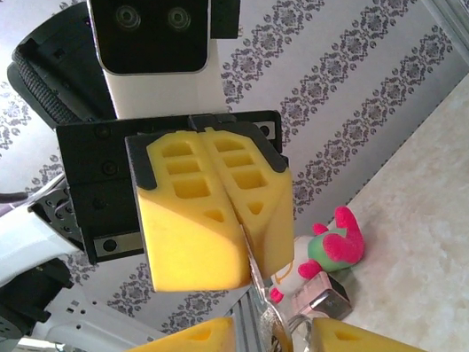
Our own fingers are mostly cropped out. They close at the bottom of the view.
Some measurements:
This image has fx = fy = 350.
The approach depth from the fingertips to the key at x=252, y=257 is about 0.010 metres.
